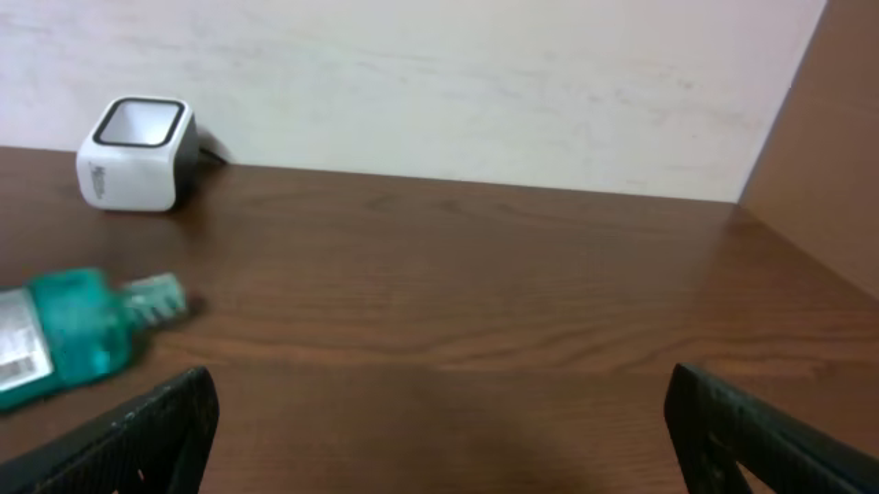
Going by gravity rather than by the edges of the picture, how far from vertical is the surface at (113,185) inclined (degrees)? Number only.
2
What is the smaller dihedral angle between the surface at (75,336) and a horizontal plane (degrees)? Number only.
40
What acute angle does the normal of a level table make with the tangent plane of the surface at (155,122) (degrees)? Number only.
66
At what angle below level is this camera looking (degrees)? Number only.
32
